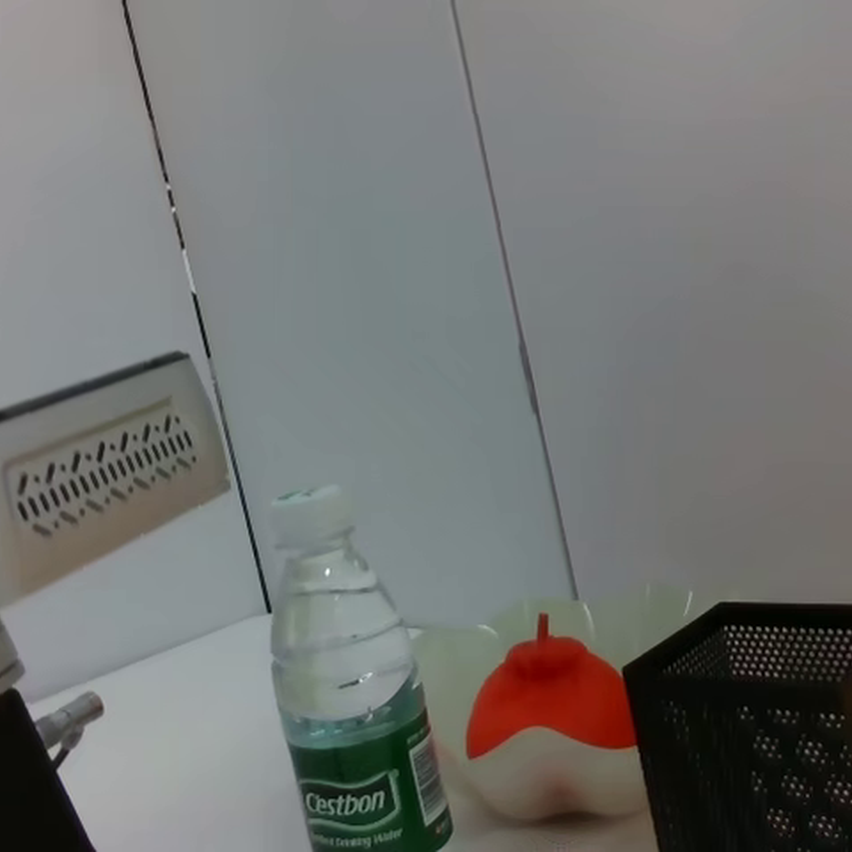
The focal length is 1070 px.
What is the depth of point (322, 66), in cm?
78.5
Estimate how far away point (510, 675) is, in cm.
50.7
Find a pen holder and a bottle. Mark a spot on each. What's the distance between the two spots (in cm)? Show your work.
Pen holder: at (787, 744), depth ≈ 32.0 cm
Bottle: at (345, 670), depth ≈ 42.4 cm
Offset in the image plane ≈ 13.4 cm
Depth offset = 42.4 - 32.0 = 10.4 cm
Total distance = √(offset in the image plane² + depth offset²) = √(13.4² + 10.4²) = 17.0 cm
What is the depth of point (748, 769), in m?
0.330
